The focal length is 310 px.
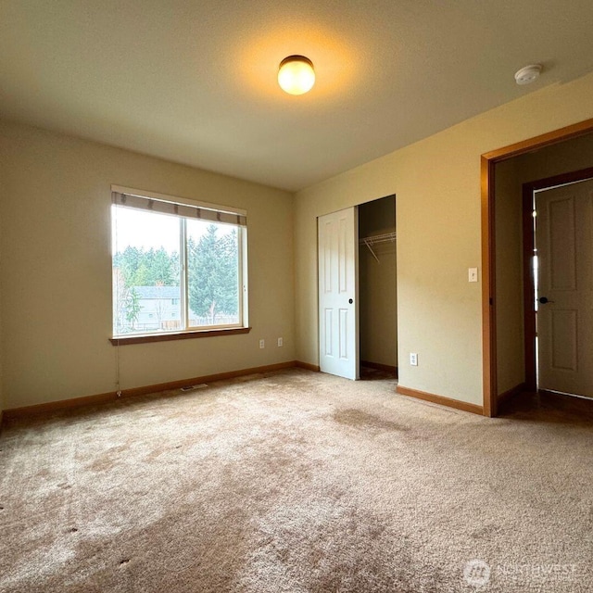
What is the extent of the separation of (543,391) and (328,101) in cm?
355

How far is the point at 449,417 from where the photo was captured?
263 centimetres

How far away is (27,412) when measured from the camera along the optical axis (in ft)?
9.05

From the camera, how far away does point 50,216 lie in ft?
9.47

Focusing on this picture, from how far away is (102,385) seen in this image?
10.3ft

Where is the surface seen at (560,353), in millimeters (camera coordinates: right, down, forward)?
(2687, 581, 3207)

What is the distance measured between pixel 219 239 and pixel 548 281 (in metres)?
3.75

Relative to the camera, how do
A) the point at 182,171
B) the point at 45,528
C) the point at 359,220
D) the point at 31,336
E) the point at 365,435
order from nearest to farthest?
1. the point at 45,528
2. the point at 365,435
3. the point at 31,336
4. the point at 182,171
5. the point at 359,220

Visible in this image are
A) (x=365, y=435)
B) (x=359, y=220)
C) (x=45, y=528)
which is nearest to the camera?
(x=45, y=528)

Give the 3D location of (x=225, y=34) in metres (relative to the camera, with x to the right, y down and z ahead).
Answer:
(-0.41, -1.50, 1.81)

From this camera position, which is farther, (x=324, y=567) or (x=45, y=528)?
(x=45, y=528)

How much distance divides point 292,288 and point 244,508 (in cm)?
340

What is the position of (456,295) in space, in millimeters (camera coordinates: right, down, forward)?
(1453, -13, 2859)

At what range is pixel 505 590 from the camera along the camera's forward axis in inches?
42.0

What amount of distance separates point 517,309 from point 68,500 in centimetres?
402

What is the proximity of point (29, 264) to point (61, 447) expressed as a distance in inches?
64.9

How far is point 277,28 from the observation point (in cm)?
176

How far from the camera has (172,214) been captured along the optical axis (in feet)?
11.8

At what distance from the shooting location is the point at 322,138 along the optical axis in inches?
120

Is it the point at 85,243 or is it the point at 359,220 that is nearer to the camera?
the point at 85,243

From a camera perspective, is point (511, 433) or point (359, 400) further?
point (359, 400)

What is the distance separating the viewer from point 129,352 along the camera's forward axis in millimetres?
3293

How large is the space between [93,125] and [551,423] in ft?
15.0
